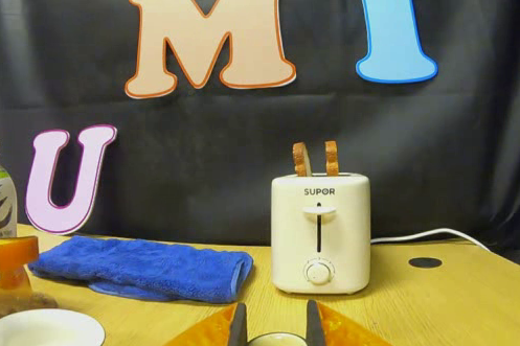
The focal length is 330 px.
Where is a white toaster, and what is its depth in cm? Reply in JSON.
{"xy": [318, 203], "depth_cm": 41.9}
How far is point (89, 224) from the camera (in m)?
0.750
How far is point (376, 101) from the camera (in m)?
0.663
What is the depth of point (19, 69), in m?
0.778
